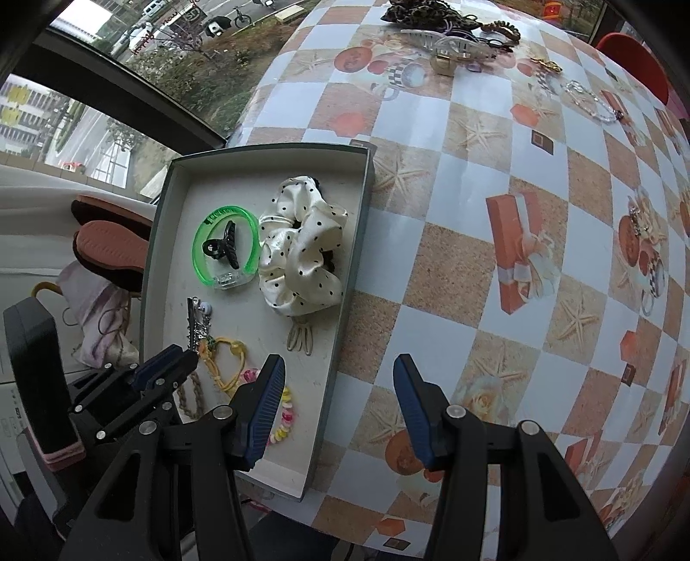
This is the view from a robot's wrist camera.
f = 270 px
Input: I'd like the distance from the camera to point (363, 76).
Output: Point (363, 76) has a depth from the camera of 20.3 centimetres.
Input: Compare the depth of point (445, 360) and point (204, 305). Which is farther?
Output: Between point (445, 360) and point (204, 305), the one lying at greater depth is point (204, 305).
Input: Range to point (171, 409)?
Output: In camera coordinates, point (171, 409) has a depth of 12.8 centimetres.
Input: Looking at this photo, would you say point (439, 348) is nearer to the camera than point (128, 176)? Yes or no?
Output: yes
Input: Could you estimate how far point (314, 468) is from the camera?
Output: Point (314, 468) appears at a camera distance of 19.4 centimetres.
